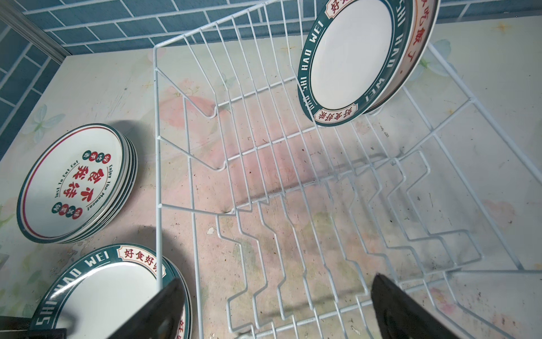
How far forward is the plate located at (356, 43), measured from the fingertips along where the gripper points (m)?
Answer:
around 0.254 m
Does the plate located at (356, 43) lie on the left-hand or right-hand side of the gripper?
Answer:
right
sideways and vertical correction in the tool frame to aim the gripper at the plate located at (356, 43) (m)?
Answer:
right: 0.117 m / up: 0.125 m
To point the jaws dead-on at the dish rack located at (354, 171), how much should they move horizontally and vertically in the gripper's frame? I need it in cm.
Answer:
right: 11.8 cm / down: 3.0 cm
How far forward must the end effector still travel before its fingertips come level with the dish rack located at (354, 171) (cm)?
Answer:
around 18.8 cm
